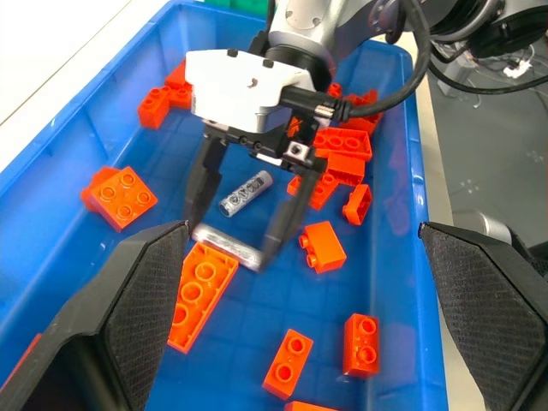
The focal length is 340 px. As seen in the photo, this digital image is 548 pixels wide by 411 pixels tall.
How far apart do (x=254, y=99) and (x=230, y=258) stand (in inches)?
4.10

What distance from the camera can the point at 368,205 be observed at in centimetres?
25.6

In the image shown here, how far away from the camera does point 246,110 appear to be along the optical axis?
0.149 meters

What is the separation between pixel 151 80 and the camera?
29.4 centimetres

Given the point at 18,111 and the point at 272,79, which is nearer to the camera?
the point at 272,79

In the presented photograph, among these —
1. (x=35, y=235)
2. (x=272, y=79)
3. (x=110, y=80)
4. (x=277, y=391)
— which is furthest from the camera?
(x=110, y=80)

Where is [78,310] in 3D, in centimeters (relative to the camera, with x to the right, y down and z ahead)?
(-3.5, 1.8, 6.0)

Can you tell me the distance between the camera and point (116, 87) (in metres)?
0.248

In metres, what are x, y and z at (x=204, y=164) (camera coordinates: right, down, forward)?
(-0.044, -0.027, 0.215)

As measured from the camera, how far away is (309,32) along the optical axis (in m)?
0.184

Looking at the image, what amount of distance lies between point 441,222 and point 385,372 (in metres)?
0.143

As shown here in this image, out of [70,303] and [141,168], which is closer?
[70,303]

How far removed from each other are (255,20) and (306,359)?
292mm

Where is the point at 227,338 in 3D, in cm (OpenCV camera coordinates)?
(-2.6, 7.6, 19.6)

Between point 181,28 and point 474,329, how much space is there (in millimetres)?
350

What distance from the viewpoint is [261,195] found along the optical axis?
0.853 feet

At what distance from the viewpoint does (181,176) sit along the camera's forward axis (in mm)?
261

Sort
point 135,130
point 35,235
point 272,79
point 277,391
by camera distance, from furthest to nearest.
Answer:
point 135,130, point 35,235, point 277,391, point 272,79

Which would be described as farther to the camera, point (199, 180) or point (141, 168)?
point (141, 168)

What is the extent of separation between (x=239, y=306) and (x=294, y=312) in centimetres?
3.5

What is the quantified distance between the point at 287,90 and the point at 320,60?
59mm

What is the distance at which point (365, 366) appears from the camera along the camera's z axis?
18.1cm

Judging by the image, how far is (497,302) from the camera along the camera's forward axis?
0.067 meters
